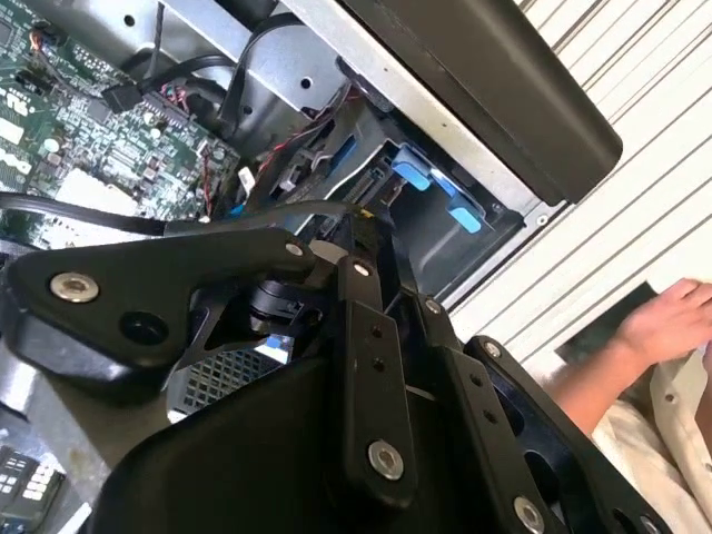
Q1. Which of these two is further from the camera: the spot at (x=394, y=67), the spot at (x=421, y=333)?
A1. The spot at (x=394, y=67).

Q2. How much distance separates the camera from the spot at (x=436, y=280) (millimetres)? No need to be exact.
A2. 218 mm.

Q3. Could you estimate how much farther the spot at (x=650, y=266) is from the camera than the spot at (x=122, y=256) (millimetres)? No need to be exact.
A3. 355 mm.

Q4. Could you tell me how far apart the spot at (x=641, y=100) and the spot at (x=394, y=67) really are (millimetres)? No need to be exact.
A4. 290 mm.

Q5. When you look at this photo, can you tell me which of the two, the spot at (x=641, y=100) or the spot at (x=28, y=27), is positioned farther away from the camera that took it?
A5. The spot at (x=641, y=100).

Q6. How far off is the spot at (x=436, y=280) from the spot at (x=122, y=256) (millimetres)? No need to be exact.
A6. 162 mm.

